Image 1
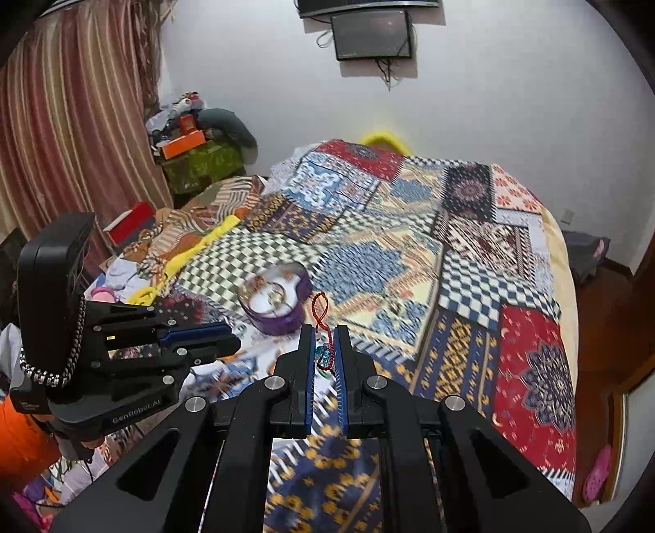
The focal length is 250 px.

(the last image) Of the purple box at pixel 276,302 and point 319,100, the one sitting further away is point 319,100.
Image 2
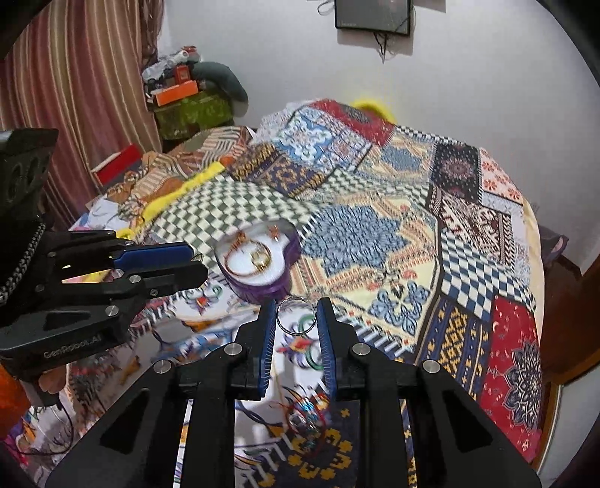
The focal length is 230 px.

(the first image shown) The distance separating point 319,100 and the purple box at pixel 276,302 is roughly 138.6 centimetres.
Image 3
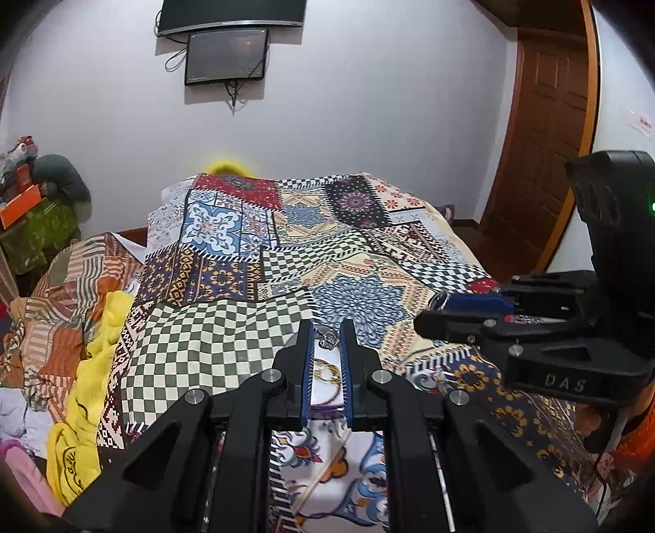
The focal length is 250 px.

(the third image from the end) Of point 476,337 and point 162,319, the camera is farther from point 476,337.
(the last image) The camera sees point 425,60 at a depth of 110.5 centimetres.
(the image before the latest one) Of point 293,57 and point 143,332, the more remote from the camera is point 293,57.
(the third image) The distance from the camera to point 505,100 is 137.1 centimetres.
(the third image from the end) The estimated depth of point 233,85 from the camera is 133.7 centimetres.
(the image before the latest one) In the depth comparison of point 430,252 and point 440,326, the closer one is point 440,326.
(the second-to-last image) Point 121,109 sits 112.6 centimetres from the camera.
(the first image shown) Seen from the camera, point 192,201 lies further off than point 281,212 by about 57.8 centimetres.
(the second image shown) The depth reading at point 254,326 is 9.6 centimetres.
